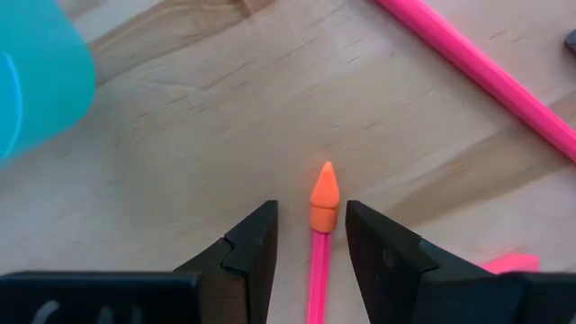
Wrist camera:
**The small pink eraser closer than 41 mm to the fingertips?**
no

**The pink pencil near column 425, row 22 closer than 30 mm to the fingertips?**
no

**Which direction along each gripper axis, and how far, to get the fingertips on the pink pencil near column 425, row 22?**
34 mm to the right, 67 mm up, 8 mm forward

